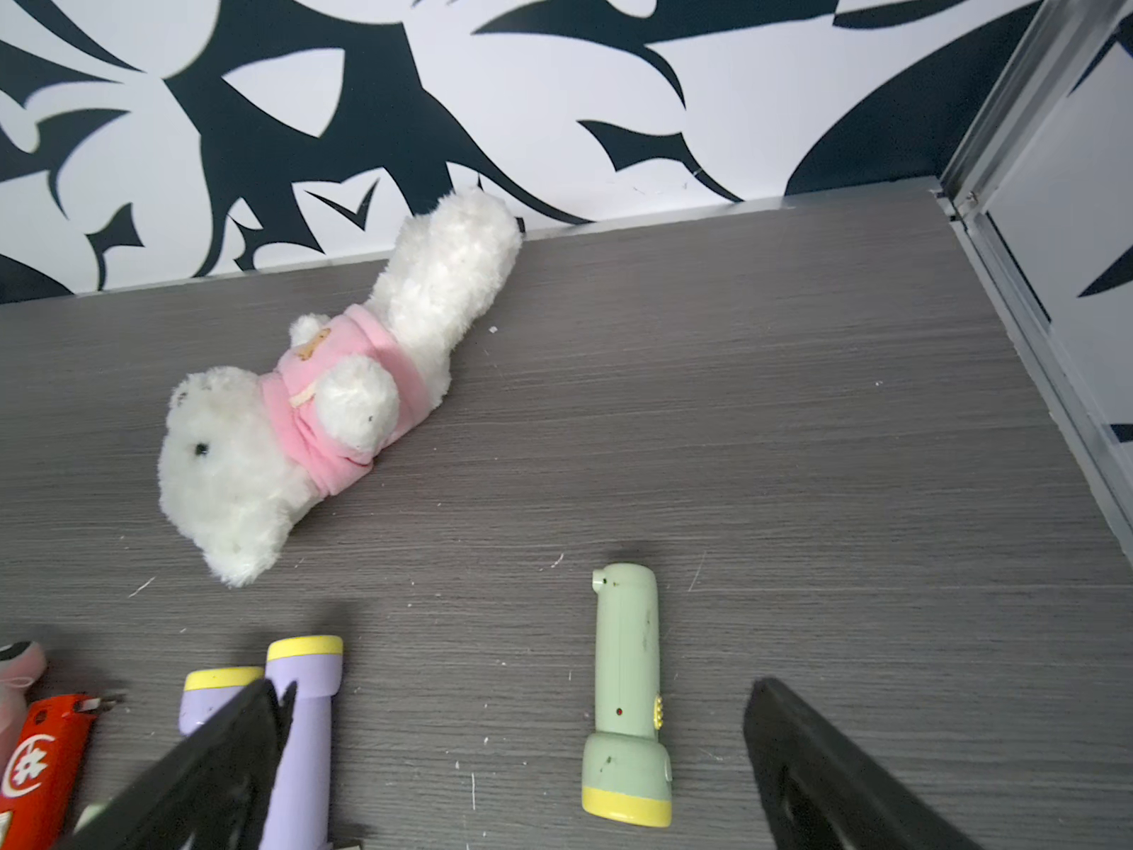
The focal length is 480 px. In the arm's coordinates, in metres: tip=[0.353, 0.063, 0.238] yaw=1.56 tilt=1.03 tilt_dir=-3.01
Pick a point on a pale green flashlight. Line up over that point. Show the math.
Pale green flashlight: at (627, 768)
Where the gripper would land: (605, 729)
Error right in the picture ≈ 0.010 m
Error up in the picture ≈ -0.016 m
Picture right, in the arm's axes = (cos(yaw), sin(yaw)) = (cos(1.56), sin(1.56)) = (0.011, 1.000)
Picture up, in the arm's axes = (-sin(yaw), cos(yaw)) = (-1.000, 0.011)
Move = error right × picture right + error up × picture up = 0.010 × (0.011, 1.000) + (-0.016) × (-1.000, 0.011) = (0.016, 0.010) m
Target = tip + move = (0.353, 0.063) + (0.016, 0.010) = (0.369, 0.073) m
Distance to move = √(0.016² + 0.010²) = 0.019 m
Lined up before the move (within 0.02 m)? 0.019 < 0.02, so yes
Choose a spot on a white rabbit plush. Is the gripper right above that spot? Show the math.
White rabbit plush: at (273, 440)
Where the gripper would land: (605, 729)
Error right in the picture ≈ -0.200 m
Error up in the picture ≈ 0.150 m
Picture right, in the arm's axes = (cos(yaw), sin(yaw)) = (cos(1.56), sin(1.56)) = (0.011, 1.000)
Picture up, in the arm's axes = (-sin(yaw), cos(yaw)) = (-1.000, 0.011)
Move = error right × picture right + error up × picture up = -0.200 × (0.011, 1.000) + 0.150 × (-1.000, 0.011) = (-0.152, -0.198) m
Target = tip + move = (0.353, 0.063) + (-0.152, -0.198) = (0.201, -0.135) m
Distance to move = √((-0.152)² + (-0.198)²) = 0.250 m
Lined up (within 0.02 m)? 0.250 ≥ 0.02, so no
